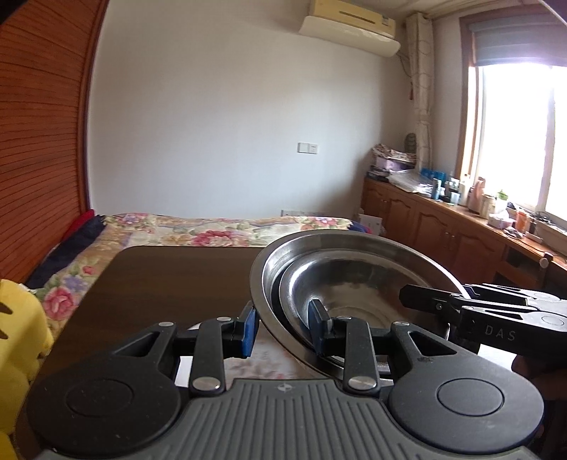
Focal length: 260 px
<question>Does this frame include the dark table?</question>
<answer>Yes</answer>
<question>distance from camera to the cluttered counter at (478, 212)? Answer in meters. Digits only.</question>
<answer>1.34</answer>
<question>How distant is point (269, 172) from the floral cloth at (262, 361)? Answer in meters. Digits only.</question>
<answer>2.01</answer>
<question>Compare point (81, 250) with the bed at (212, 229): which one is closer to the camera?</question>
<answer>point (81, 250)</answer>
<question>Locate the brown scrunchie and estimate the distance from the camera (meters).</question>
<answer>Brown scrunchie not found</answer>
